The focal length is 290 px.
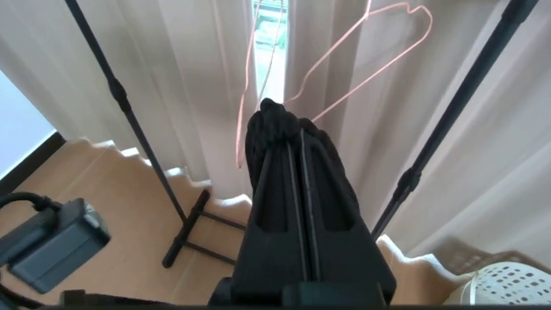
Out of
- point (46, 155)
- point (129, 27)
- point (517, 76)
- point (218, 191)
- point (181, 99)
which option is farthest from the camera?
point (46, 155)

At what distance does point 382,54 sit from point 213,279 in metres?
1.114

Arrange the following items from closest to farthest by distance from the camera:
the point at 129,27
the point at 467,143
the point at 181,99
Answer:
the point at 467,143 < the point at 129,27 < the point at 181,99

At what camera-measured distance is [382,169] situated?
898mm

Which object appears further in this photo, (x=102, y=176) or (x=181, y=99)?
(x=102, y=176)

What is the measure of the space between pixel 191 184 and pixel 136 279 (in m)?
0.526

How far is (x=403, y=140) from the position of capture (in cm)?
77.0

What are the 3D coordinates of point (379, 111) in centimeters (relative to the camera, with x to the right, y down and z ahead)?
(28.0, -11.9, 77.5)

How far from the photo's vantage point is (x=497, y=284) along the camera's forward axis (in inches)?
41.99

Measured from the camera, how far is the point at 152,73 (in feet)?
3.267

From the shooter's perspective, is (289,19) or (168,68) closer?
(289,19)

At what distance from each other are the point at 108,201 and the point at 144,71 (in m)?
0.849

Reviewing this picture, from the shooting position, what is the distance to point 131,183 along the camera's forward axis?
1.583 m

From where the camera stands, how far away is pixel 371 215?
1079 millimetres

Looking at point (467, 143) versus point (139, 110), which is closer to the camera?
point (467, 143)

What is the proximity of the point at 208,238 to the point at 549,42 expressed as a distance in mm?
1331

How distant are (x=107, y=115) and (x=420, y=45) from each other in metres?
1.404

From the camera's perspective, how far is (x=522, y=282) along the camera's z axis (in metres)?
1.004

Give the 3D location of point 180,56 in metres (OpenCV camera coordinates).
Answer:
(-0.273, -0.281, 0.810)

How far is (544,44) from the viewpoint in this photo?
51.9 centimetres

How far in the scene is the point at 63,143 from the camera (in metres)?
1.772

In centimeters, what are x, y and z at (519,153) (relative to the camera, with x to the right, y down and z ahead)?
(56.1, -0.4, 65.6)

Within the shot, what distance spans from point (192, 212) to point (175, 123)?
490mm
